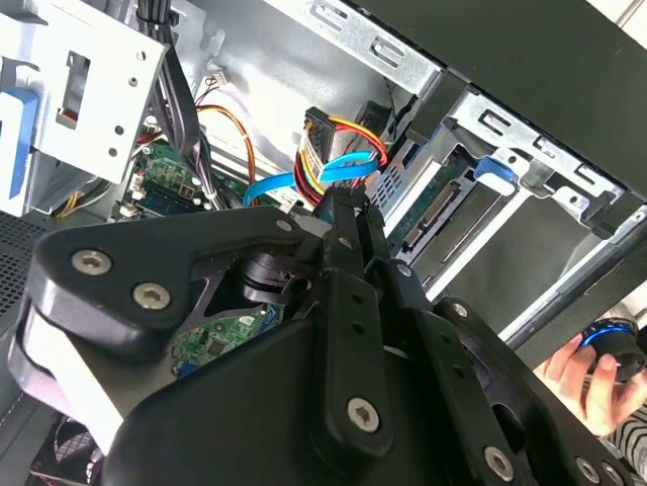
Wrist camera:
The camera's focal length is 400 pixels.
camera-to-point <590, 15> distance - 122 mm
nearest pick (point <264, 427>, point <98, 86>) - point <264, 427>
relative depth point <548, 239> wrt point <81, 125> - 70 mm
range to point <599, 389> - 385 mm
